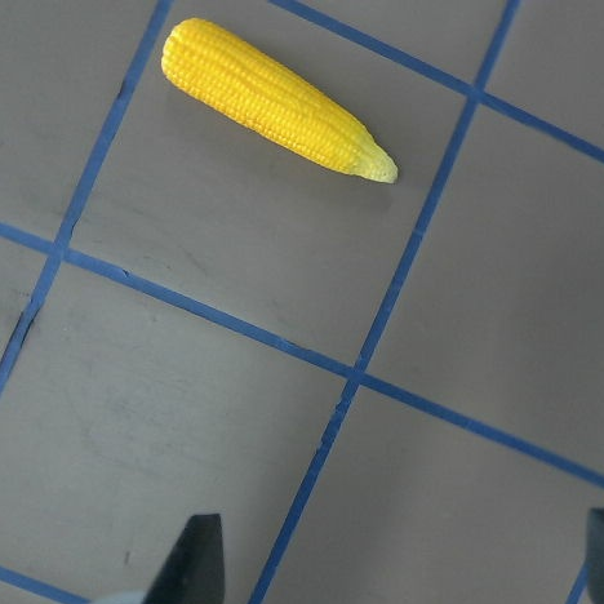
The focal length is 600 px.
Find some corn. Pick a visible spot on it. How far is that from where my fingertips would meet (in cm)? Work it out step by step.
Where the fingertips would meet: pixel (399, 526), depth ≈ 16.0 cm
Corn: pixel (213, 65), depth ≈ 40.2 cm
Ahead = object depth − fingertip depth = 40.2 − 16.0 = 24.2 cm
Right of the fingertips ≈ -10.7 cm
Down from the fingertips ≈ -22.3 cm
Straight-line distance = √(ahead² + right² + down²) = √(24.2² + (-10.7)² + (-22.3)²) = 34.6 cm
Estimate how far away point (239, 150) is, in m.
0.450
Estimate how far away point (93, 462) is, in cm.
44.7
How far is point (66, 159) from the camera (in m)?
0.437
